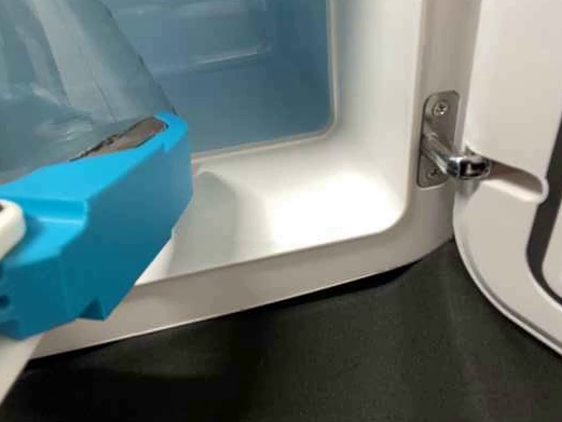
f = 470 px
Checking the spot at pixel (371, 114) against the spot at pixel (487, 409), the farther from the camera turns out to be the spot at pixel (371, 114).
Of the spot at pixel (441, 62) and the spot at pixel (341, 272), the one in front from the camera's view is the spot at pixel (441, 62).
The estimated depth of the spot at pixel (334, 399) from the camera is 0.155 m.
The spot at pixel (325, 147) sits 0.227 m from the camera.
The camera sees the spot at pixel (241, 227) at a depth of 0.187 m.
